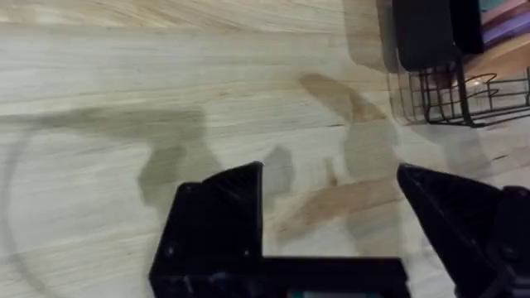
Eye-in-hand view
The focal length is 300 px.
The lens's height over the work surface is 37 cm.
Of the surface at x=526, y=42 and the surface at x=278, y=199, the surface at x=278, y=199 is lower.
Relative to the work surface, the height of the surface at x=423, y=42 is 8 cm.
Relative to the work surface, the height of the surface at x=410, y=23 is 7 cm.
